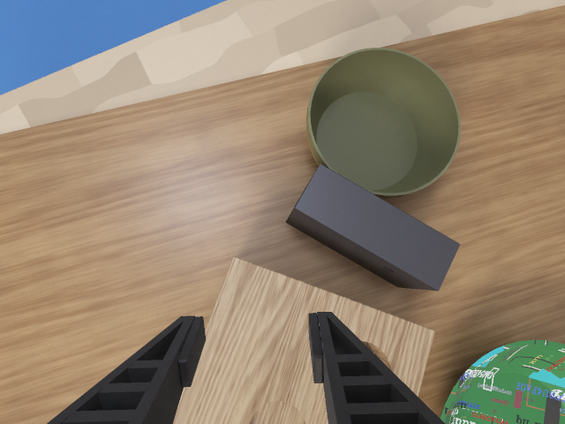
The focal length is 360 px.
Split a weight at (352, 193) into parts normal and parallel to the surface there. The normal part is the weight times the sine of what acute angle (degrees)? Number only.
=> 90
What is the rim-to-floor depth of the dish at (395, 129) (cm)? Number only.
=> 4
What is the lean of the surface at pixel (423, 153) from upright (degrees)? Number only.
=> 30
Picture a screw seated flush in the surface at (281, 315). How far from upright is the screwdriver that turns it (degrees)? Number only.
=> 0
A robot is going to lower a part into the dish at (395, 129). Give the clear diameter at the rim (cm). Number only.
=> 11
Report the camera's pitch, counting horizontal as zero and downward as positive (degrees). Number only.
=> 79
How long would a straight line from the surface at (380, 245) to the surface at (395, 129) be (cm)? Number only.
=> 12
